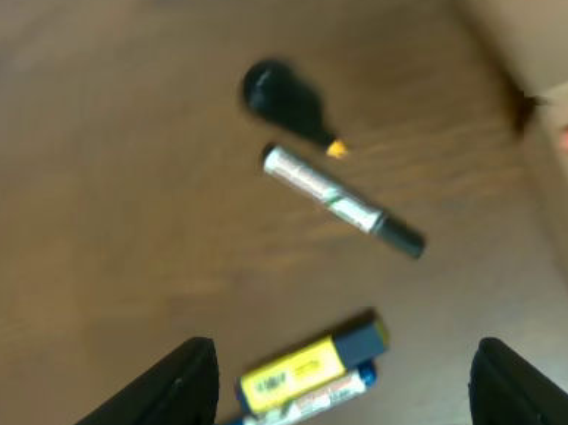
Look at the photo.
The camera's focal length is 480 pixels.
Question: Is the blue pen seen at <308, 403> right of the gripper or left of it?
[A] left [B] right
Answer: A

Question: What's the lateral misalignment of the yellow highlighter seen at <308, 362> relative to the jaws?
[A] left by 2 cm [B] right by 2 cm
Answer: A

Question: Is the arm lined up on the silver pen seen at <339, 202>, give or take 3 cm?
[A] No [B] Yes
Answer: A

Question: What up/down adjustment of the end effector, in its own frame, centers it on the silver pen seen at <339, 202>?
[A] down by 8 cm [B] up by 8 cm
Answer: A

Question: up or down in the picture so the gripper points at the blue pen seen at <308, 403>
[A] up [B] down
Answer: B

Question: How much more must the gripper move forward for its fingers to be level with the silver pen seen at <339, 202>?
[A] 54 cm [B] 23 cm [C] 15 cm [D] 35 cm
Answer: B

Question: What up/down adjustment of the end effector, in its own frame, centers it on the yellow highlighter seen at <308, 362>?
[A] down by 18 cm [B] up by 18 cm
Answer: A

